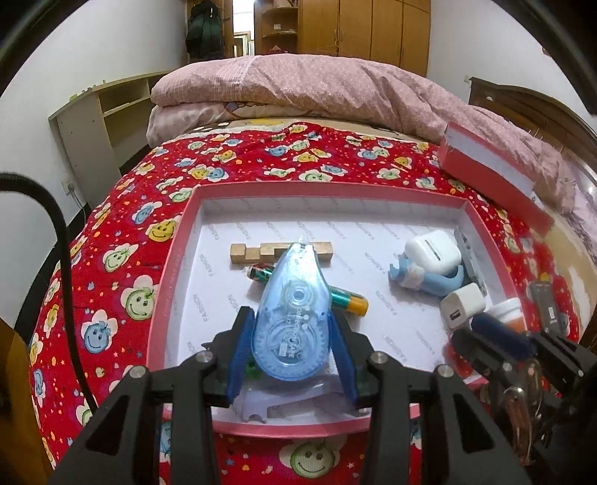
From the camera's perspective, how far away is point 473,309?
0.413 feet

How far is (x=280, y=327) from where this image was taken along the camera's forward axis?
0.11 metres

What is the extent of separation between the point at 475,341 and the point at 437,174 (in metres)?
0.33

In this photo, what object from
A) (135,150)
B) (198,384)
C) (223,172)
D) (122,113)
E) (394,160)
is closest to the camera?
(198,384)

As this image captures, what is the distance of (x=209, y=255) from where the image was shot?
175mm

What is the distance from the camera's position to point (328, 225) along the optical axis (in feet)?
0.65

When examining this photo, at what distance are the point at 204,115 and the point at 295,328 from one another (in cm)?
65.2

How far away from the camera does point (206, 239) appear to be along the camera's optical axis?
7.26 inches

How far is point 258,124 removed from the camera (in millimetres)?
498

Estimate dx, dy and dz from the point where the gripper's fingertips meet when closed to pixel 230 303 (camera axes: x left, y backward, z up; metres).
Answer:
(0.041, -0.023, 0.001)

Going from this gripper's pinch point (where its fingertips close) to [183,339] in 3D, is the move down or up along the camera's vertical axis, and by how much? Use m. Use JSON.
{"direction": "down", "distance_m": 0.022}

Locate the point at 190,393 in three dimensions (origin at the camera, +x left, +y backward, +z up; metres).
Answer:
(0.031, -0.058, -0.044)

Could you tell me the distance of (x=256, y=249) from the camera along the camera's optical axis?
0.17 meters

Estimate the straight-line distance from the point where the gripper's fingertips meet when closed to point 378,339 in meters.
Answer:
0.07

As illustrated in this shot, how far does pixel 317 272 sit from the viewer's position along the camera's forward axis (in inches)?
5.07

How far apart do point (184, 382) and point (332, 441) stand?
10.1 centimetres

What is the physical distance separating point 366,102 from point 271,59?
13.67 inches

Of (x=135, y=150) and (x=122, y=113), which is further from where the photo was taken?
(x=135, y=150)

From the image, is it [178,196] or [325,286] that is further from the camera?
[178,196]

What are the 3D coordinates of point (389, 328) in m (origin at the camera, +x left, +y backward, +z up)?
(-0.071, -0.145, -0.052)

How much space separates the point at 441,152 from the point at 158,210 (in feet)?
1.62

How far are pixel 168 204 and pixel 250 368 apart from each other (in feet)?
0.66

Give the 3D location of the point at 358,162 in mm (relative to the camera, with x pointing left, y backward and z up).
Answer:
(-108, -328, 146)

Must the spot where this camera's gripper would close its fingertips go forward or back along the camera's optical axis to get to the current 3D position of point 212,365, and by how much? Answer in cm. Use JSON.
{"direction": "back", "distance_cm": 5.7}

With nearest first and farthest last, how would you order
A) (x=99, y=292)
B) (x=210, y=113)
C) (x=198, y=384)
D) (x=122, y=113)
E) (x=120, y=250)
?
(x=198, y=384), (x=99, y=292), (x=120, y=250), (x=210, y=113), (x=122, y=113)

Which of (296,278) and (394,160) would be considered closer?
(296,278)

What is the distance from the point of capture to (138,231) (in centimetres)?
19.3
